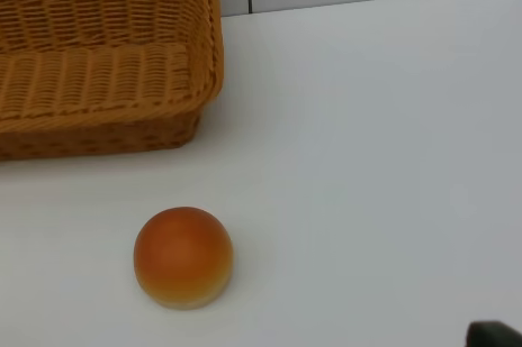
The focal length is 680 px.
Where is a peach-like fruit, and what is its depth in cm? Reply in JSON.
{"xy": [183, 257], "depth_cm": 41.6}
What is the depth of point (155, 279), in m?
0.42
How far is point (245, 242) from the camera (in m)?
0.47
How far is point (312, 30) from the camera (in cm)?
63.1
